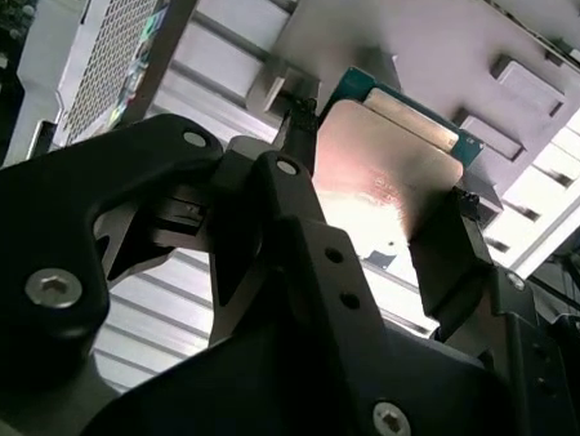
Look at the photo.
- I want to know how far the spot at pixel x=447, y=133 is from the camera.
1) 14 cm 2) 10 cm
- 1)
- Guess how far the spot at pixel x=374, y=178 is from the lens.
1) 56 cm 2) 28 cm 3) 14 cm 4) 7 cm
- 3)
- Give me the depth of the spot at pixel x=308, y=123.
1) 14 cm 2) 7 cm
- 1)
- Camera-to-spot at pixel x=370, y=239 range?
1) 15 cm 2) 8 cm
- 1)
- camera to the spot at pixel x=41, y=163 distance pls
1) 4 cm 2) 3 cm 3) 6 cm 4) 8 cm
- 4)
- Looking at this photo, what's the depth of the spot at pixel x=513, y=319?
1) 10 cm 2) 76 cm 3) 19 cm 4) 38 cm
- 1)
